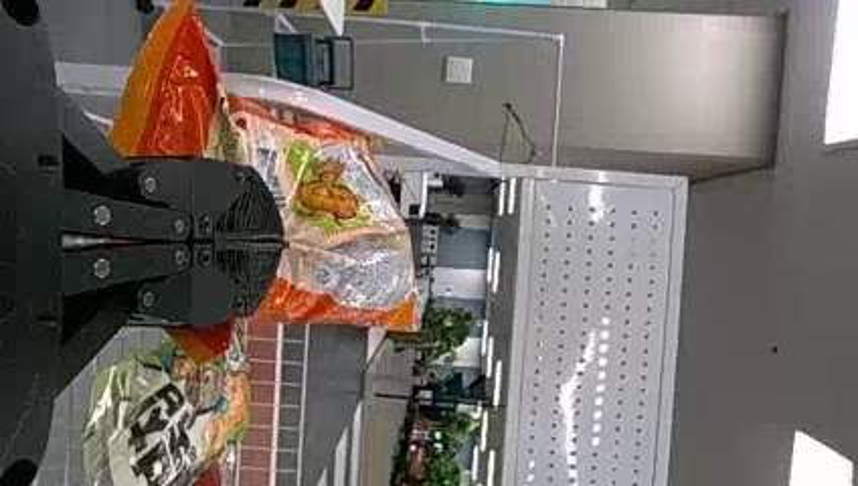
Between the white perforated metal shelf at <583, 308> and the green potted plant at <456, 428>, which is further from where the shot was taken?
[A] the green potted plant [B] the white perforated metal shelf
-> [A] the green potted plant
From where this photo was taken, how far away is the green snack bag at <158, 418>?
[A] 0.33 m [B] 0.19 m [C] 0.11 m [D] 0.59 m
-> [A] 0.33 m
